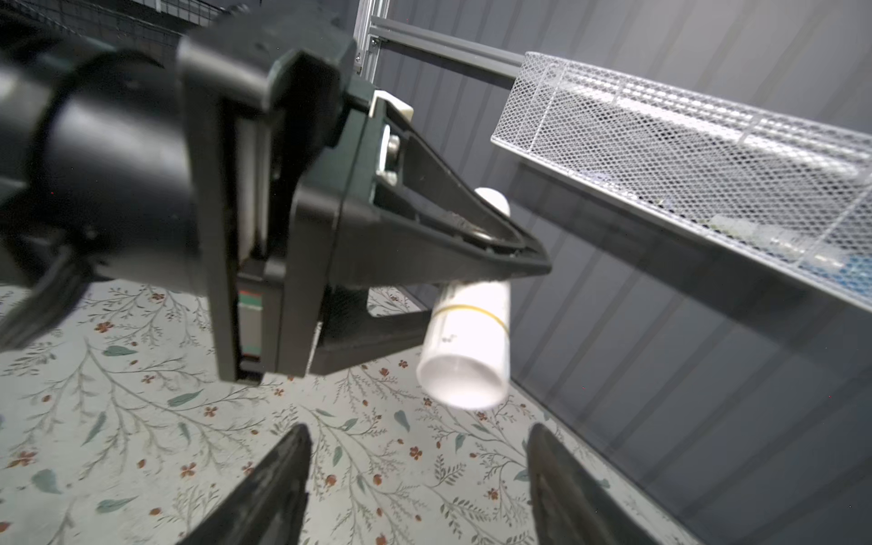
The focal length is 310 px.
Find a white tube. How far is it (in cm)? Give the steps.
Position in the image: (467, 349)
Edges: (423, 345), (509, 345)
Span in the image = 509 − 423 = 86 px
Actual span ≈ 2.4 cm
Distance = focal length × actual span ÷ span in the image = 310 × 2.4 ÷ 86 = 8.7 cm
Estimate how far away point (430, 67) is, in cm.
61.1
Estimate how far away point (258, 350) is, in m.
0.093
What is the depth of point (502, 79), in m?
0.525
